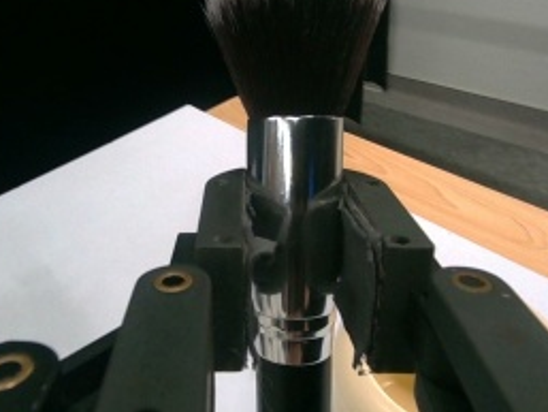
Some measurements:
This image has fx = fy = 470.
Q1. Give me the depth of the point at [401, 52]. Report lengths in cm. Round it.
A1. About 186 cm.

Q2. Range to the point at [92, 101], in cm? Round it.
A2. About 103 cm.

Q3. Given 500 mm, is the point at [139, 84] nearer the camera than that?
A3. No.

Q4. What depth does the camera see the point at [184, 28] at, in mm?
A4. About 1156 mm.

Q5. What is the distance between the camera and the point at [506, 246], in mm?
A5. About 404 mm.

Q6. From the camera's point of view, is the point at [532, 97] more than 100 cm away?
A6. Yes.

